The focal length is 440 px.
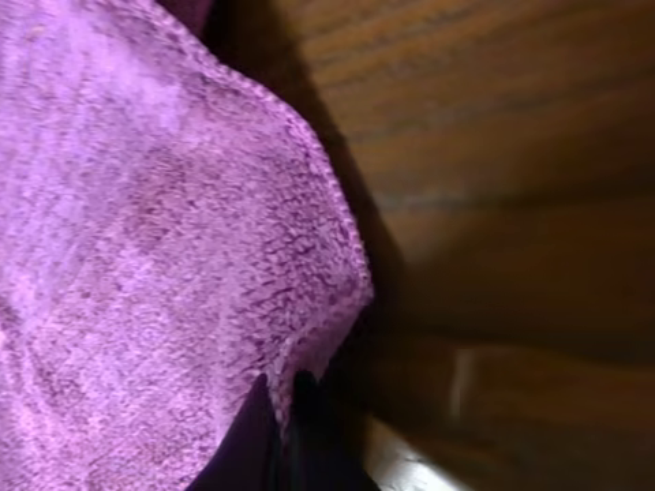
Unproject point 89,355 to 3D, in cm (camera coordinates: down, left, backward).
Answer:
(3.7, 8.0, -14.2)

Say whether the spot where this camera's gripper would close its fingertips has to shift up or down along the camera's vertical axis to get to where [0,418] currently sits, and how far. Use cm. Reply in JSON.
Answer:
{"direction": "down", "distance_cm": 3.8}

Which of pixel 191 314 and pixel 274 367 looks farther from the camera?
pixel 191 314

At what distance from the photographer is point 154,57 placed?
0.12 metres

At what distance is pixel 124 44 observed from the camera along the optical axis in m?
0.12

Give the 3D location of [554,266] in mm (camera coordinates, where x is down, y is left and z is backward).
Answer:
(4, -38, -78)

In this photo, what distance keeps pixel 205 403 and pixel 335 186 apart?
2.71 inches

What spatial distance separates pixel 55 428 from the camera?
153 mm

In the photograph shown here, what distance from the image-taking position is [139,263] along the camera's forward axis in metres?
0.13

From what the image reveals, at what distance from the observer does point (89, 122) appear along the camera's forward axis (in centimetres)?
13.5

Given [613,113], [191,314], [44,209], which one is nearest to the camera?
[613,113]

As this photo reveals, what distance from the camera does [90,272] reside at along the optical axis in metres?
0.14

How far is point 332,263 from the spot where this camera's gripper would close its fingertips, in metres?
0.03

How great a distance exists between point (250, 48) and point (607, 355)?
97 millimetres

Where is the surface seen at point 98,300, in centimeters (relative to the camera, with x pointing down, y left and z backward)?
(1.8, 7.5, -13.7)

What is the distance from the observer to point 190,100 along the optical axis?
0.11 meters

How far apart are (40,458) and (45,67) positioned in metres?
0.15

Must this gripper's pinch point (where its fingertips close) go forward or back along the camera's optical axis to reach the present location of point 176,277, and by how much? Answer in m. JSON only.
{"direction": "forward", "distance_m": 0.026}

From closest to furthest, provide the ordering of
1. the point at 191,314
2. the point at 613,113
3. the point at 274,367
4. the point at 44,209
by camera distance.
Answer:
1. the point at 613,113
2. the point at 274,367
3. the point at 191,314
4. the point at 44,209

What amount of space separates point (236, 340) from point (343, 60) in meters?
0.07

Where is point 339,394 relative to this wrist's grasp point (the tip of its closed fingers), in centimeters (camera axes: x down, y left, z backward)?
(0.0, -1.3, -0.9)

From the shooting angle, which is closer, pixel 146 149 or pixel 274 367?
pixel 274 367

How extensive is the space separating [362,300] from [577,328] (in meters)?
0.04

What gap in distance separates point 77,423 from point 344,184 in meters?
0.13

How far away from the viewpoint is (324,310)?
9.8 centimetres

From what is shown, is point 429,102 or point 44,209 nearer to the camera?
point 429,102

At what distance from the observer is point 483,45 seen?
8.0 centimetres
